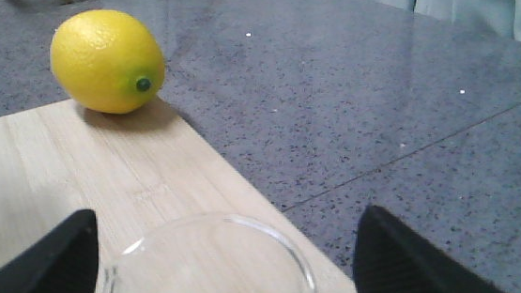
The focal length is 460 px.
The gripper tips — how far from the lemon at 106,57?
The gap is 7.1 in.
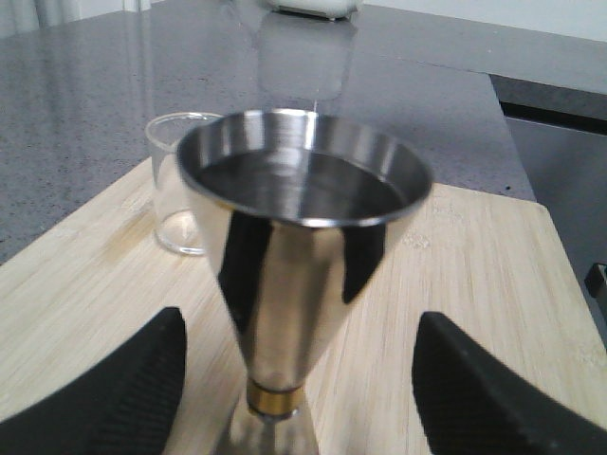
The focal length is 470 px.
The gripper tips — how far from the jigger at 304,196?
The gap is 1.5 in.
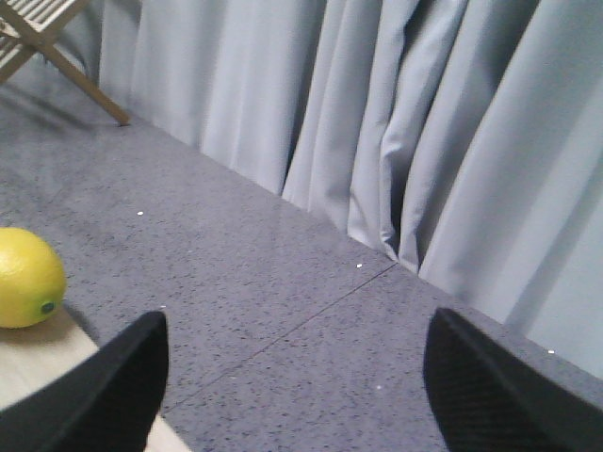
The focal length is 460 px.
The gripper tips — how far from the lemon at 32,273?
The gap is 10.4 in.
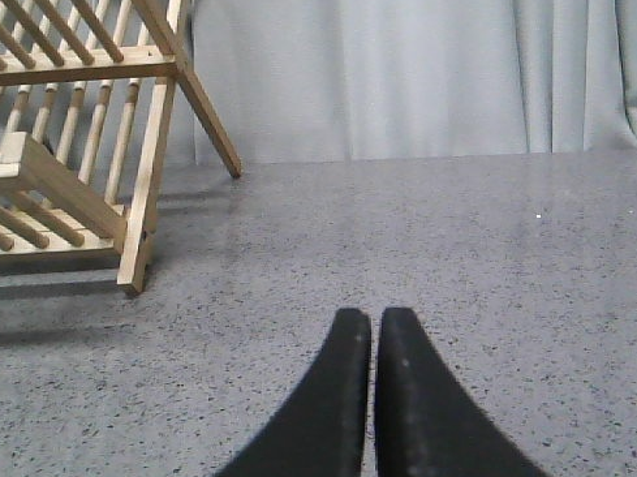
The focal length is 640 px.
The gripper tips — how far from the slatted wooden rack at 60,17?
The gap is 16.6 in.
